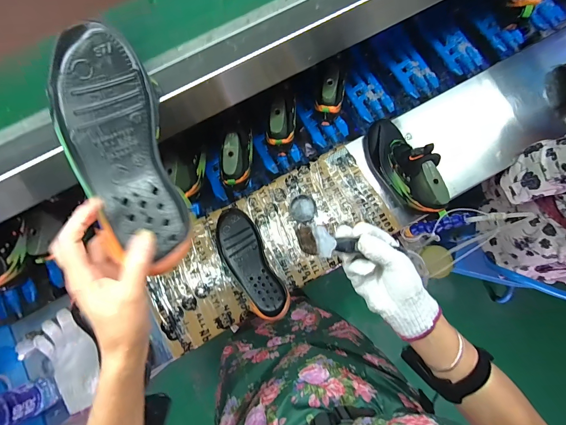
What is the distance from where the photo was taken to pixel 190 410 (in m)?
1.321

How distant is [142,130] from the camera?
33.0cm

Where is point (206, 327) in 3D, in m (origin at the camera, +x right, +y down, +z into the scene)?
(-0.164, 0.247, 0.665)

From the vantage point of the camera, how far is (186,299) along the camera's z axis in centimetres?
67.4

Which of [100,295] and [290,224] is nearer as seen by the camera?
[100,295]

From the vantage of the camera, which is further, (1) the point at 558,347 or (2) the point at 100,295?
(1) the point at 558,347

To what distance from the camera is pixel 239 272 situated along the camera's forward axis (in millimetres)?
660

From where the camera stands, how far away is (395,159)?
660mm

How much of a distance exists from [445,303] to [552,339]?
0.410 metres

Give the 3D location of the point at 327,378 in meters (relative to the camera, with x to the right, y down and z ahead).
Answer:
(0.064, 0.235, 0.438)

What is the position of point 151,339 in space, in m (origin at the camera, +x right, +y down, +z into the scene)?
(-0.279, 0.270, 0.661)

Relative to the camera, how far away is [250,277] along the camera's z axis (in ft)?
2.159

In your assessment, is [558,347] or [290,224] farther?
[558,347]

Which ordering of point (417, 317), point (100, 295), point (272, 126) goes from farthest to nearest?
point (272, 126), point (417, 317), point (100, 295)

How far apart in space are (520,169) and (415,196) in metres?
0.299

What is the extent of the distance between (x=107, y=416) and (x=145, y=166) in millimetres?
240

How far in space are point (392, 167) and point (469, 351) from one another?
0.390m

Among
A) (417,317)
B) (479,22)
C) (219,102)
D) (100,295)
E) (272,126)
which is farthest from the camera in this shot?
(479,22)

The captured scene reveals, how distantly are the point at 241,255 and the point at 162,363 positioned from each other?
27.9 cm

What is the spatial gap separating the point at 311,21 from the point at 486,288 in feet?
4.665

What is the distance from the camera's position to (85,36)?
31.3cm

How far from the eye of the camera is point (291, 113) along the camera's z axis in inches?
27.10

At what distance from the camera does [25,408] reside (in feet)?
1.812
